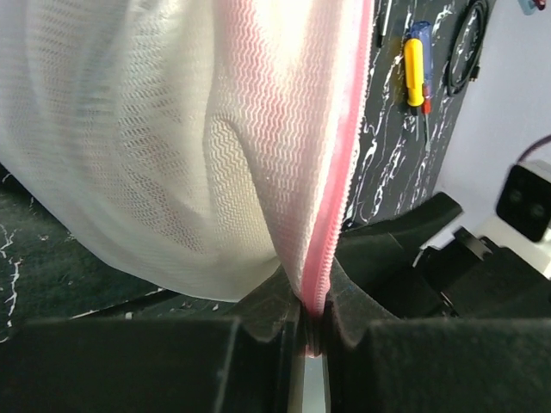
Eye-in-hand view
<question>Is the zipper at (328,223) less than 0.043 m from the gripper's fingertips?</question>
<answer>no</answer>
